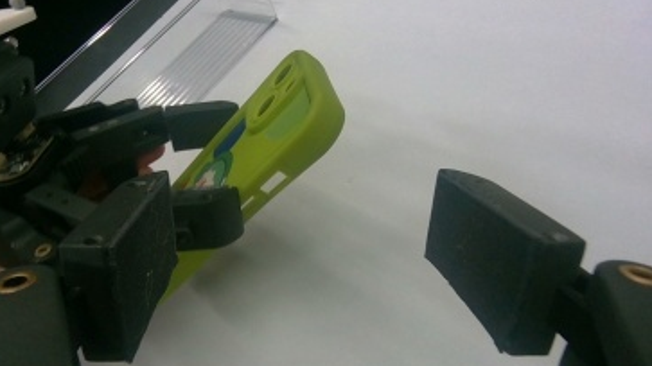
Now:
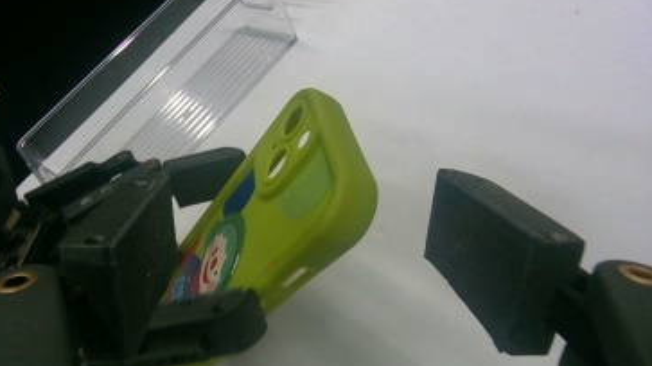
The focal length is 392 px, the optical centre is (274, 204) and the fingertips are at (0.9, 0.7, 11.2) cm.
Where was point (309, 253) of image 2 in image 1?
[286, 158]
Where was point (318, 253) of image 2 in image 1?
[294, 158]
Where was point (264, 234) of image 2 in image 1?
[249, 157]
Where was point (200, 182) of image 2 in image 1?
[196, 128]
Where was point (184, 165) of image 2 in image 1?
[184, 111]
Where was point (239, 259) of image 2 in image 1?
[225, 180]
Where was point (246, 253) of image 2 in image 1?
[231, 175]
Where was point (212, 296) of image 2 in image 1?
[202, 190]
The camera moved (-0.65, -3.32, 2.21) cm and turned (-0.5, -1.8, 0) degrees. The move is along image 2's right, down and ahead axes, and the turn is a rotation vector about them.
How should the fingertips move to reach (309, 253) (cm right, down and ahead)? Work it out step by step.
In image 1: (286, 158)
Lens distortion: small
Corrected for the turn = (286, 158) rotated by (0.5, 1.8, 0) degrees = (298, 154)
Disparity in y = 154 - 253 = -99 px
Pixels from centre = 154 - 204 = -50 px
Depth = (focal length · move down - pixels from centre · move ahead) / disparity = (392 · (-3.32) - (-50) · 2.21) / (-99) = (-1301.44 - (-110.5)) / (-99) = -1190.94 / (-99) = 12.0 cm
Right of the camera = (x - centre x) · depth / focal length = (309 - 274) · 12.0 / 392 = 1.1 cm
Down from the camera = (y - centre y) · depth / focal length = (253 - 204) · 12.0 / 392 = 1.5 cm
Offset = (right, down, depth) - fingertips = (1.1, 1.5, 12.0) - (0.9, 0.7, 11.2) = (0.2, 0.8, 0.8) cm
Between the fingers? maybe
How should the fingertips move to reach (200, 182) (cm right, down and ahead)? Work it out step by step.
In image 1: (196, 128)
Lens distortion: small
Corrected for the turn = (196, 128) rotated by (0.5, 1.8, 0) degrees = (209, 125)
Disparity in y = 125 - 182 = -57 px
Pixels from centre = 125 - 204 = -79 px
Depth = (focal length · move down - pixels from centre · move ahead) / disparity = (392 · (-3.32) - (-79) · 2.21) / (-57) = (-1301.44 - (-174.59)) / (-57) = -1126.85 / (-57) = 19.8 cm
Right of the camera = (x - centre x) · depth / focal length = (200 - 274) · 19.8 / 392 = -3.7 cm
Down from the camera = (y - centre y) · depth / focal length = (182 - 204) · 19.8 / 392 = -1.1 cm
Offset = (right, down, depth) - fingertips = (-3.7, -1.1, 19.8) - (0.9, 0.7, 11.2) = (-4.6, -1.8, 8.6) cm
Between the fingers? no
